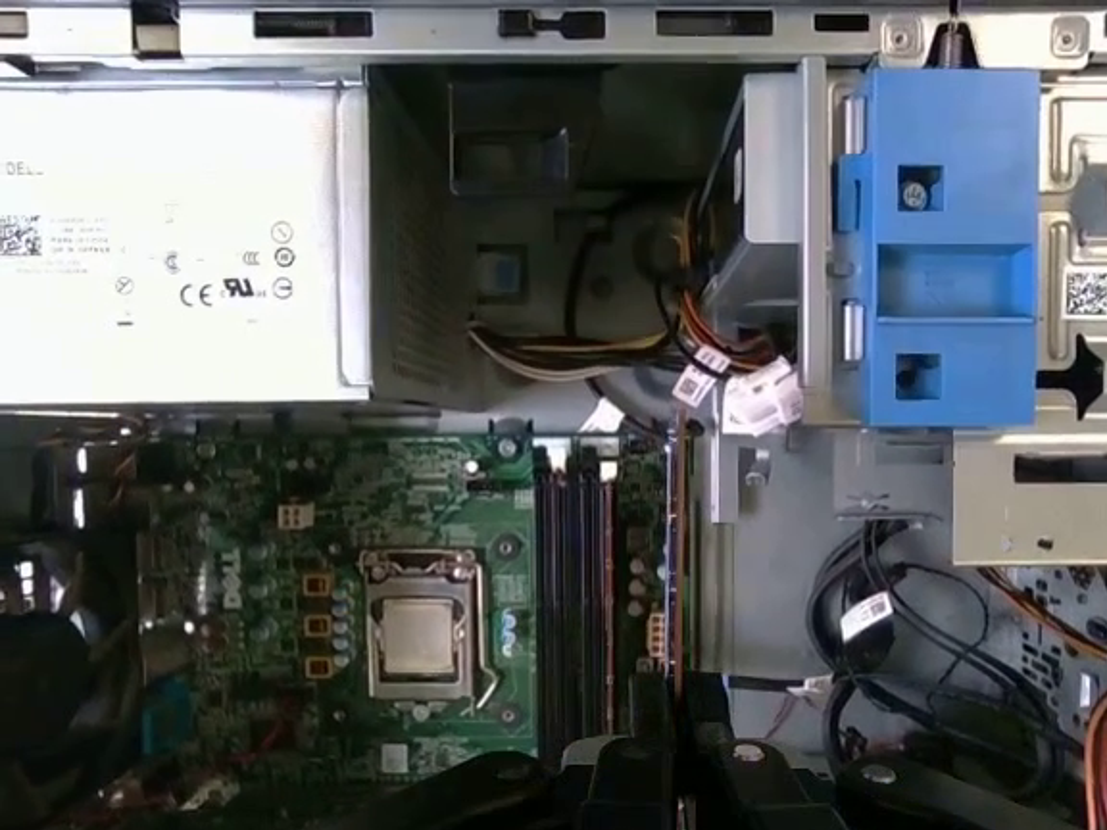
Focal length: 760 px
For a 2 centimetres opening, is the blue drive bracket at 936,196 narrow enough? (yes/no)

no

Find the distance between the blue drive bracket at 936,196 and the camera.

Looks like 17.6 centimetres.

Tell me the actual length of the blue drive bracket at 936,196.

Looks like 8.2 centimetres.

